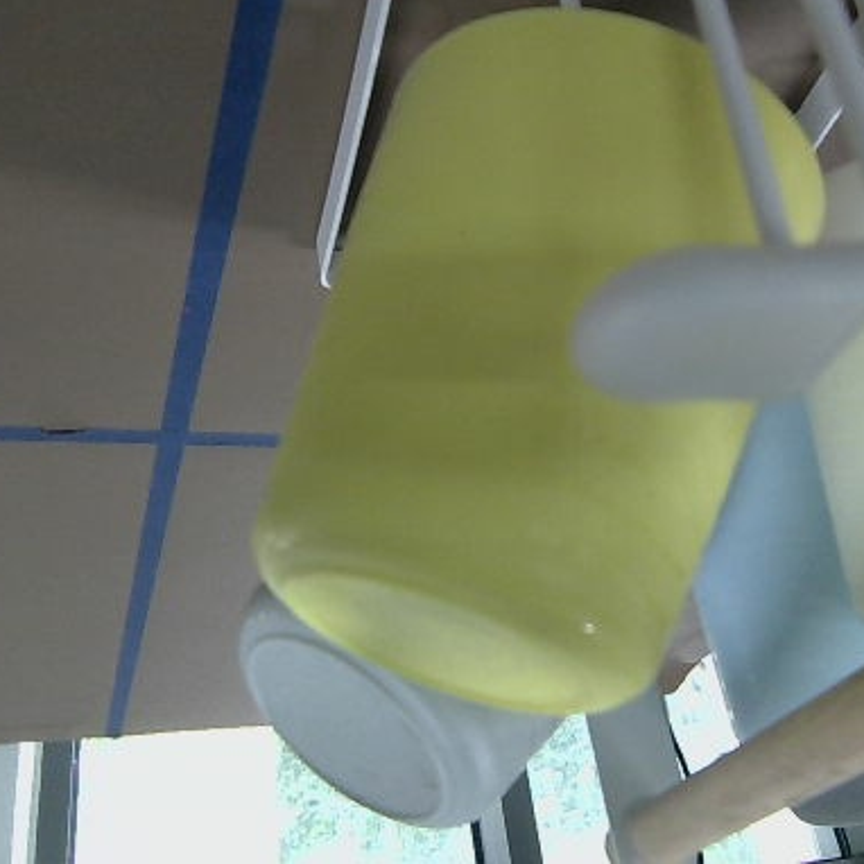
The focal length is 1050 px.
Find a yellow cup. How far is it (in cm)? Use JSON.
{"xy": [482, 523], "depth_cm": 11.6}
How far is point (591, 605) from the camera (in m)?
0.117
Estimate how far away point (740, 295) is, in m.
0.081
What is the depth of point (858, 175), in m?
0.190
